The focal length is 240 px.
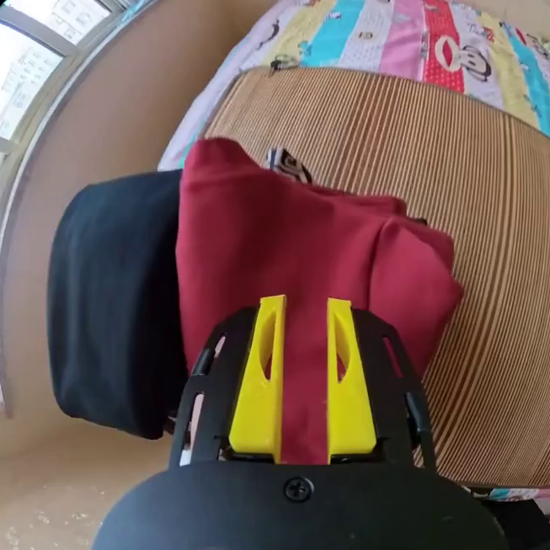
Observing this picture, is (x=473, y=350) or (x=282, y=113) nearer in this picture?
(x=473, y=350)

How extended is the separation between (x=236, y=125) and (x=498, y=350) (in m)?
0.672

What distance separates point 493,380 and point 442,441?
0.444 feet

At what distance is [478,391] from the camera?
0.831ft

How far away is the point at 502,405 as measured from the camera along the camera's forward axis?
23.0 centimetres

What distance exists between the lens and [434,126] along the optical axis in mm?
332

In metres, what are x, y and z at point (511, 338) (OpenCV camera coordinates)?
(0.372, 0.089, 0.243)

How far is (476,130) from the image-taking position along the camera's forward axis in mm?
304

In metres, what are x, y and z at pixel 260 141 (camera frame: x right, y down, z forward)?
(-0.035, -0.271, 0.450)

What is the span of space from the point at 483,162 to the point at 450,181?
91 mm

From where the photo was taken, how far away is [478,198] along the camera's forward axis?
29.3 centimetres

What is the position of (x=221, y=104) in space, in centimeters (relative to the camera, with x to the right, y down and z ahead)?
(-14.7, -43.5, 52.1)

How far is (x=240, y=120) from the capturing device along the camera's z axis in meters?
0.482

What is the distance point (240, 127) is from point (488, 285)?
569mm

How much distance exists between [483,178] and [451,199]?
0.287 ft

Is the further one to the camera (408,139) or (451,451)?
(408,139)

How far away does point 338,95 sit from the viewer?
40.5cm

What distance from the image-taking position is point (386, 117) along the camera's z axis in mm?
365

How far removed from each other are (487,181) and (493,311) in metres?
0.227

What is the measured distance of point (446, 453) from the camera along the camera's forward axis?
253 millimetres

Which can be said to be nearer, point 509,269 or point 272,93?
point 509,269
